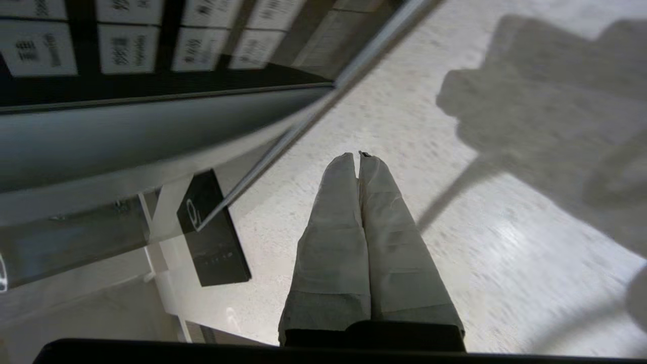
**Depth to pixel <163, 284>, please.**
42.9 inches

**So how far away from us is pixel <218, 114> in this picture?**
5.4 inches

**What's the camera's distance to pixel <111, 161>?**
4.5 inches

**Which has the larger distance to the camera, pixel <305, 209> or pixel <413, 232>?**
pixel <305, 209>

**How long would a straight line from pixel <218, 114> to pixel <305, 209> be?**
5.8 inches

